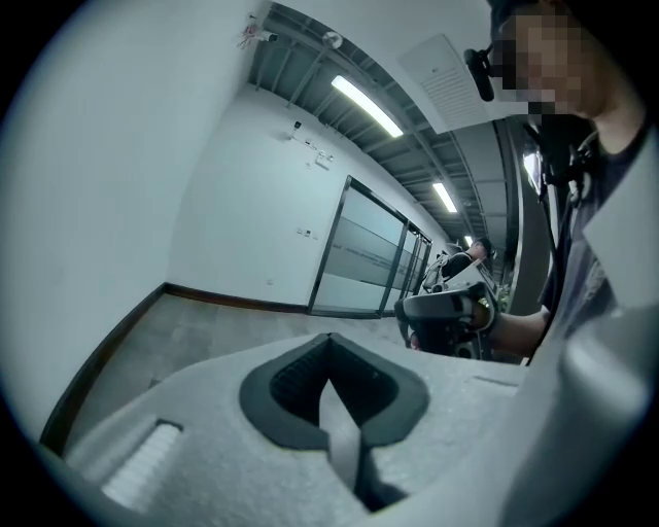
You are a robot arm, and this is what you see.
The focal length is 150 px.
In this image, the depth of point (303, 196) is roughly 2.3 m.
Point (392, 211) appears at a camera distance of 3.3 m.
The distance from the camera to point (397, 177) comes out to 3.2 m.
The range from the camera to point (266, 254) is 2.1 m.
